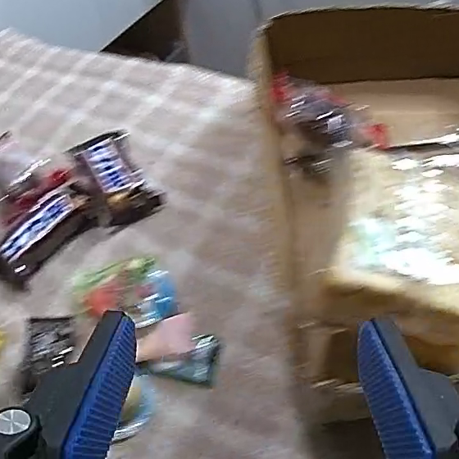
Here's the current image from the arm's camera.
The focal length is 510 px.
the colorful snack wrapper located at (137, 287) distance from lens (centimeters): 24.9
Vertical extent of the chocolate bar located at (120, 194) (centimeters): 2.0
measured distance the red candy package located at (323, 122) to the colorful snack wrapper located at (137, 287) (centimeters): 13.5
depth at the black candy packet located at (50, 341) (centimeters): 23.9
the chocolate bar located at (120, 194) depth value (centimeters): 29.1
